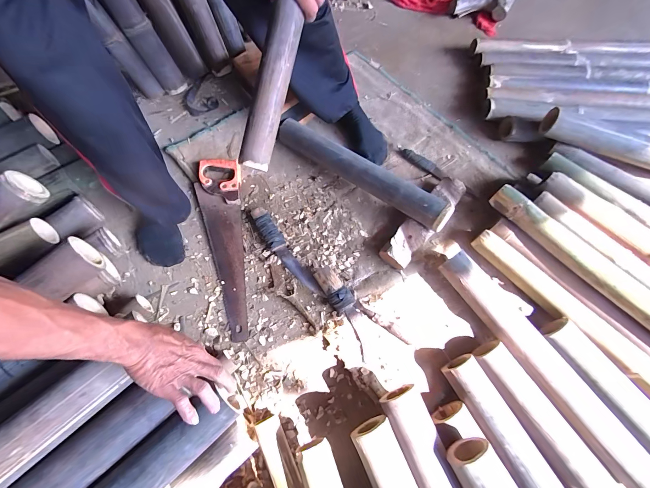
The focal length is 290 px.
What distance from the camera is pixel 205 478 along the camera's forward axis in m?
0.52

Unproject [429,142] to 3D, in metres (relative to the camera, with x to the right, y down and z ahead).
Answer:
(0.331, -0.321, 0.905)

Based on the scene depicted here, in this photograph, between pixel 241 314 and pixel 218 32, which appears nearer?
pixel 241 314

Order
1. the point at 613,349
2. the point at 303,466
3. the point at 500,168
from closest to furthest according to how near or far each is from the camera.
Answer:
1. the point at 303,466
2. the point at 613,349
3. the point at 500,168

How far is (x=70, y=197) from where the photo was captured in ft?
2.37

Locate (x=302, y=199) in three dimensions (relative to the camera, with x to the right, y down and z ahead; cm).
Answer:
(-6.3, -12.5, 81.0)

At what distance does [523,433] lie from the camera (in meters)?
0.53

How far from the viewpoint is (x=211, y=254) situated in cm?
74.4

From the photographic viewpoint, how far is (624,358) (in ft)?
1.84

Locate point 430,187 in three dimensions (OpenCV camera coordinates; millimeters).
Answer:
(303, -162, 821)

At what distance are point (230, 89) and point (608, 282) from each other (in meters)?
1.14

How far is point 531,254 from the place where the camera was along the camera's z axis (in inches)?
26.39

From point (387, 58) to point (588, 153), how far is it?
73.6 centimetres

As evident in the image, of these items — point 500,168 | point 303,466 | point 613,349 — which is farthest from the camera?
point 500,168

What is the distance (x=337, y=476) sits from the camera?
50.3 centimetres

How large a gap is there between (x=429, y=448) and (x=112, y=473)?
0.50m

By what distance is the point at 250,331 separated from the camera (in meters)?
0.68

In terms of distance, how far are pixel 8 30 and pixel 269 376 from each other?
0.66 meters

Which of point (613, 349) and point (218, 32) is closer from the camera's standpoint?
point (613, 349)

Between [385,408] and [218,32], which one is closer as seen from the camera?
[385,408]

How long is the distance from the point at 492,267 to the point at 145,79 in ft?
3.60

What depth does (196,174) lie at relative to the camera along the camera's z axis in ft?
2.66

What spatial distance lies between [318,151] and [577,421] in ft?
2.62
